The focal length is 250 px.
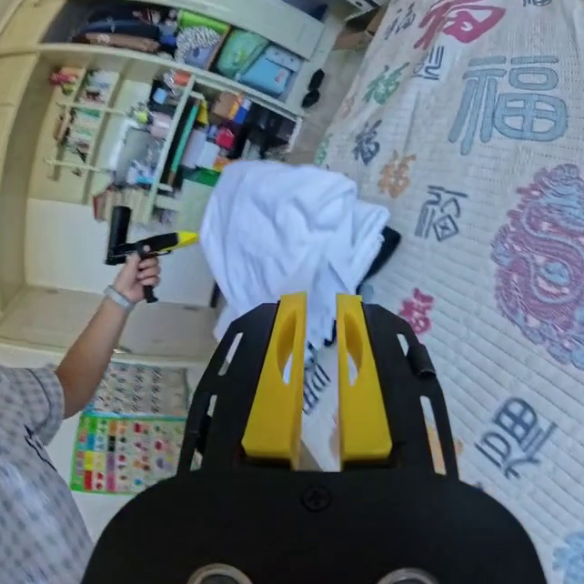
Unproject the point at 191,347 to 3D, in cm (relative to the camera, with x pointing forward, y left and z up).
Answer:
(222.9, 92.9, -49.9)

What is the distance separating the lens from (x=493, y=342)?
138 millimetres

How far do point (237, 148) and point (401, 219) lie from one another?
80.55 inches

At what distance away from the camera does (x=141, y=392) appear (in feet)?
5.373

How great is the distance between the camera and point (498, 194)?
0.476ft

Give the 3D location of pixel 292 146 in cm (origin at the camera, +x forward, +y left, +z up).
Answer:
(178.2, 1.8, 110.9)

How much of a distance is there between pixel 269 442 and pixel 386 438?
3.1cm

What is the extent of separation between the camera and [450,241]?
0.180m

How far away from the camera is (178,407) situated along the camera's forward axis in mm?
1645

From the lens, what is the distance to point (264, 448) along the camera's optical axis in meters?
0.059

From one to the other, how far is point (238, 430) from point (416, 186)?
0.814 ft

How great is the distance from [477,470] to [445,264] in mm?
163

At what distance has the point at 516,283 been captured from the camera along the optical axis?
0.426 feet

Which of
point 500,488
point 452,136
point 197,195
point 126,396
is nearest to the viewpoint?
point 500,488

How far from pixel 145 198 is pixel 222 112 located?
85.3cm

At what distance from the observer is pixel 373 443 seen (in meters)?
0.057

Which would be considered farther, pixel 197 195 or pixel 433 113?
pixel 197 195

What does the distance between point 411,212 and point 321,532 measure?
0.807 feet

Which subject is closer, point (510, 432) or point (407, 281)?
point (510, 432)

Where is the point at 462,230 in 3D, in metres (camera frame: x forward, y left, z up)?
(0.172, -0.134, 0.051)

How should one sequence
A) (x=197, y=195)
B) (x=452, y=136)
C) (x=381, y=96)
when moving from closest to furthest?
(x=452, y=136) < (x=381, y=96) < (x=197, y=195)

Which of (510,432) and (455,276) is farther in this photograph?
(455,276)

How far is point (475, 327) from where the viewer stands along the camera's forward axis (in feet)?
0.500
